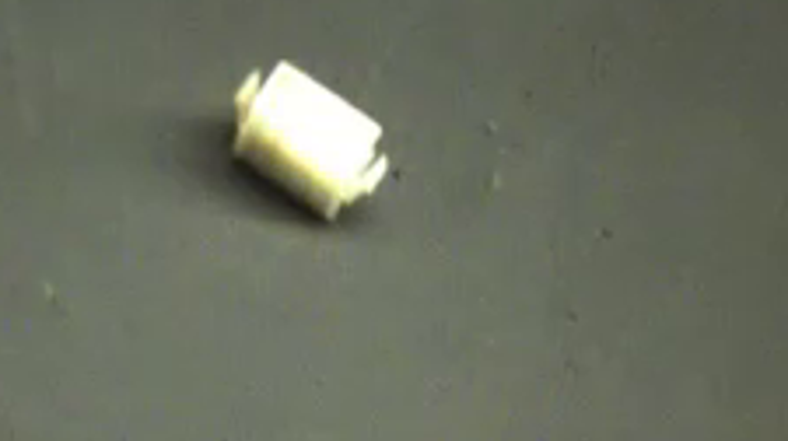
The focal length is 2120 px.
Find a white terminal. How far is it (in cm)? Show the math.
Location: (302, 138)
Opposite edges: (240, 93), (372, 186)
Span in the image = √((372 − 240)² + (186 − 93)²) = 161 px
Real span ≈ 2.4 cm
Depth = focal length × real span ÷ span in the image = 2120 × 2.4 ÷ 161 = 31.6 cm
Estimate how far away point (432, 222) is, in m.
0.34
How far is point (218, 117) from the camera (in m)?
0.34
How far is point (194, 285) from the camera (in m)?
0.33
